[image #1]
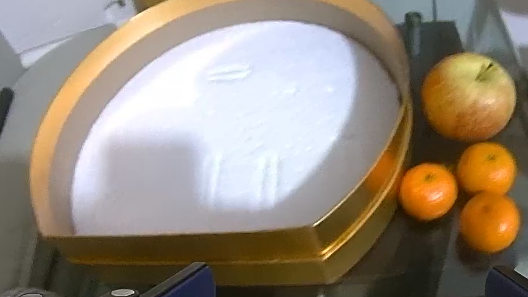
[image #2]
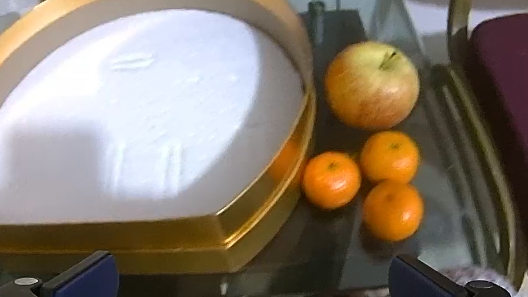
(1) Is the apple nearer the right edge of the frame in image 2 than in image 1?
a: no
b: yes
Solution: a: no
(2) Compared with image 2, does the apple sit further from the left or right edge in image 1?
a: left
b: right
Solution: a: left
